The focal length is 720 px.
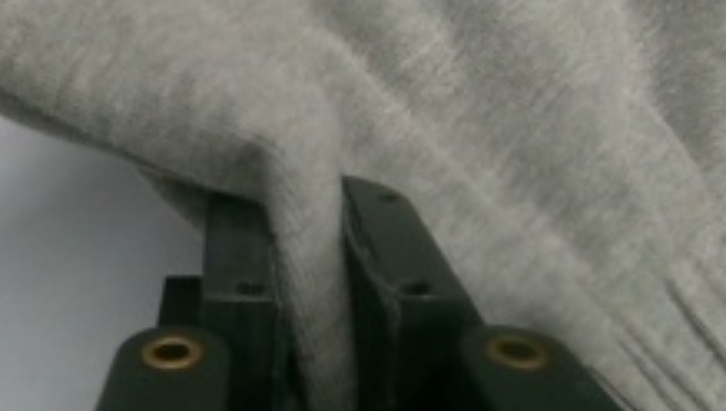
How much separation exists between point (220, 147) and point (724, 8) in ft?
0.462

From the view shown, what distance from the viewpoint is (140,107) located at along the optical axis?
0.080 metres

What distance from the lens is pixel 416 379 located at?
73 millimetres

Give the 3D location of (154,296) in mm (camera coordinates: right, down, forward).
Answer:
(-52, 23, 173)

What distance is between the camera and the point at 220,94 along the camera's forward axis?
83 mm

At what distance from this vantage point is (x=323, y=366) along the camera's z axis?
3.31 inches

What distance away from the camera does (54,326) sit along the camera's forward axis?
162 millimetres

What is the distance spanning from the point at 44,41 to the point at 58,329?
0.104m

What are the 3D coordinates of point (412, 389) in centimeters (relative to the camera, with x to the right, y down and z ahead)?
(0.5, 1.8, 7.4)

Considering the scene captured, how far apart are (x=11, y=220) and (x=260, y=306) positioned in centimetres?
12.8

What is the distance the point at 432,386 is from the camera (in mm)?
74

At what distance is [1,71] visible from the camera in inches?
3.04

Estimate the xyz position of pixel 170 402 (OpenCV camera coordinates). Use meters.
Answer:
(-0.016, 0.017, 0.059)

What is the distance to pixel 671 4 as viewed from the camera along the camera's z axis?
17.5 centimetres

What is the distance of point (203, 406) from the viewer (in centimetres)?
5.9
